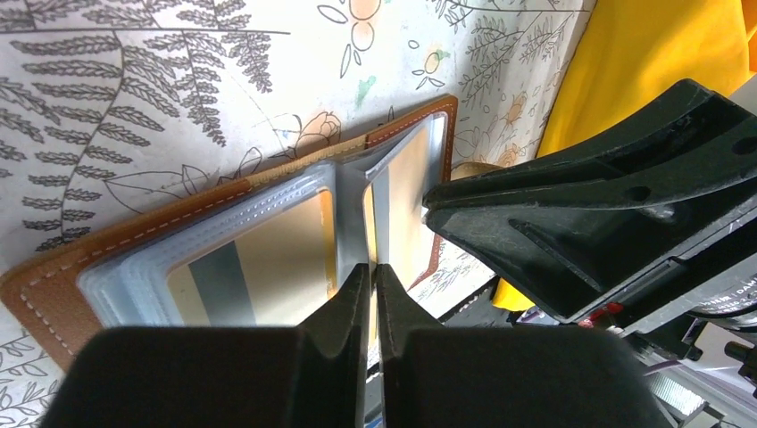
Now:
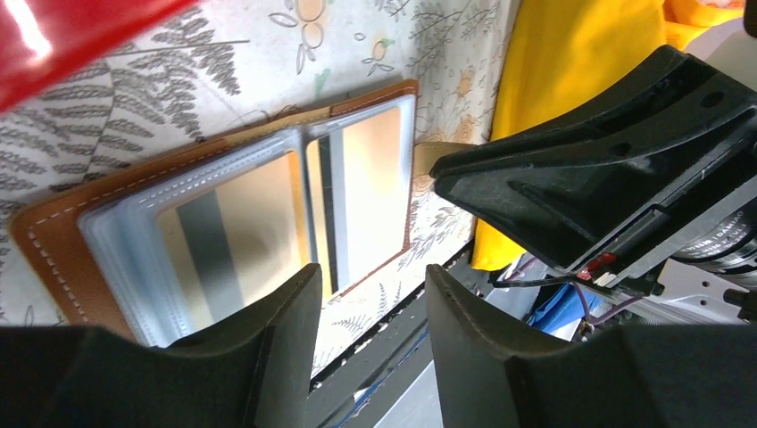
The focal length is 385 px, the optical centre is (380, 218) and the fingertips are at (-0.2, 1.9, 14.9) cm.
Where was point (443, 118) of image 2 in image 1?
[487, 144]
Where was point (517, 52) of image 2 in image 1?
[574, 81]
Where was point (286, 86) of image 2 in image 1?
[325, 89]
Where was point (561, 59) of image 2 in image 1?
[624, 94]
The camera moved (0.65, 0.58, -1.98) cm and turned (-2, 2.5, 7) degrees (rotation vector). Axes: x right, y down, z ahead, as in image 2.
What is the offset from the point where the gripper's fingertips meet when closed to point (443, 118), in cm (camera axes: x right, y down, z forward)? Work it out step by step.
Match in image 1: (487, 144)
Lens distortion: small, but the point shifts too little to triangulate reliably
Estimated depth ≈ 23.4 cm
Right of the camera = (x - centre x) · depth / focal length = (443 - 380) · 23.4 / 385 = 3.8 cm
Down from the camera = (y - centre y) · depth / focal length = (118 - 218) · 23.4 / 385 = -6.1 cm
From the fingertips = (right, down, depth) - fingertips = (3.8, -6.1, 23.4) - (-0.2, 1.9, 14.9) = (4.0, -8.0, 8.5) cm
Between the fingers? no
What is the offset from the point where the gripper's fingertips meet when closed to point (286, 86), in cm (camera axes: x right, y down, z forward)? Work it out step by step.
Match in image 1: (325, 89)
Lens distortion: small
Corrected for the turn = (325, 89) rotated by (2, -2.5, -7) degrees = (290, 82)
Parallax in x = 290 - 286 = 4 px, too small to triangulate
Estimated depth ≈ 13.7 cm
Right of the camera = (x - centre x) · depth / focal length = (286 - 380) · 13.7 / 385 = -3.3 cm
Down from the camera = (y - centre y) · depth / focal length = (86 - 218) · 13.7 / 385 = -4.7 cm
From the fingertips = (right, down, depth) - fingertips = (-3.3, -4.7, 13.7) - (-0.2, 1.9, 14.9) = (-3.1, -6.6, -1.2) cm
Between the fingers? no
